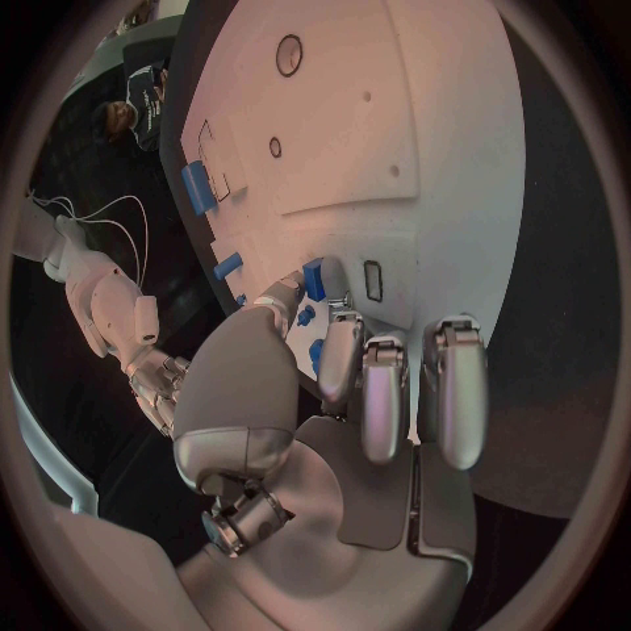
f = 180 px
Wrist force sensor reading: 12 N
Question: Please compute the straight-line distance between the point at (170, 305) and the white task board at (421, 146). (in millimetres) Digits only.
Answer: 1174

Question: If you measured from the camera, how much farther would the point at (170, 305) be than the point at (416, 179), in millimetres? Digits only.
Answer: 736

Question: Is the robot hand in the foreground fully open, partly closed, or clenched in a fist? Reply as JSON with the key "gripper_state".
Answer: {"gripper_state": "partly closed"}

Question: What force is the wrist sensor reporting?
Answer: 12 N

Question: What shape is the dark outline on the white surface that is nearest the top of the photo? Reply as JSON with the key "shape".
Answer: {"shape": "oval"}

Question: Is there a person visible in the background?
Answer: Yes, at the upper left.

